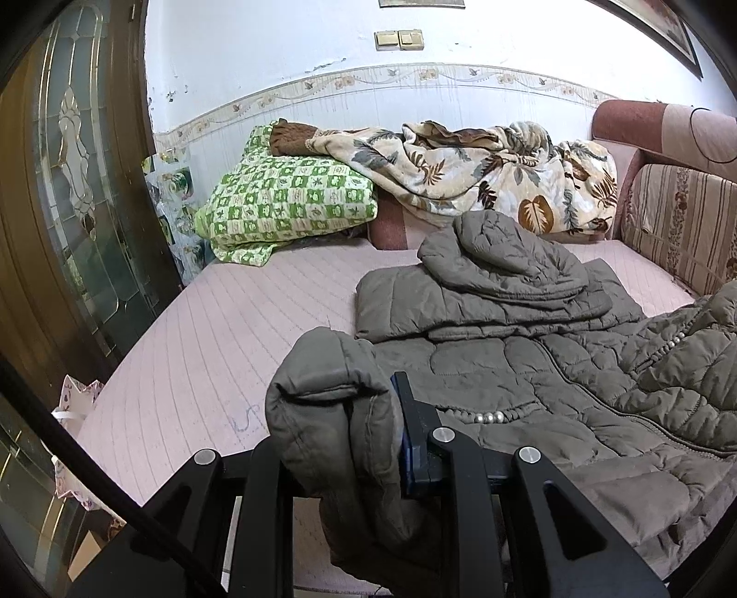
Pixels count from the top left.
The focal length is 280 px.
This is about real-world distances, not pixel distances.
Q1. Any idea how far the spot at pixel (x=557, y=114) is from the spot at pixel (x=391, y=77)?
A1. 26.3 in

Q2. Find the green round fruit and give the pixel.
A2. can't see any green round fruit

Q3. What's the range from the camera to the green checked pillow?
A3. 25.7 in

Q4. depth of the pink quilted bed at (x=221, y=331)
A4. 18.9 in

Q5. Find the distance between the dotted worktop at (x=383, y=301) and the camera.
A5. dotted worktop not visible

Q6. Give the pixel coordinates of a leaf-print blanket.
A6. (x=498, y=175)

